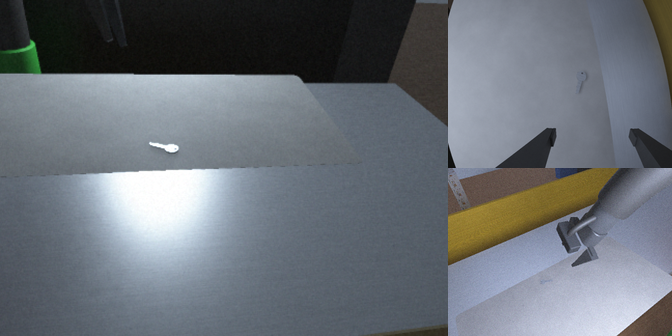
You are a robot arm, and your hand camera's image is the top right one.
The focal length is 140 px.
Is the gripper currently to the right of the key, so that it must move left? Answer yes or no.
Yes

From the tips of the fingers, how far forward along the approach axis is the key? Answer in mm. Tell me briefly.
155 mm along the approach axis.

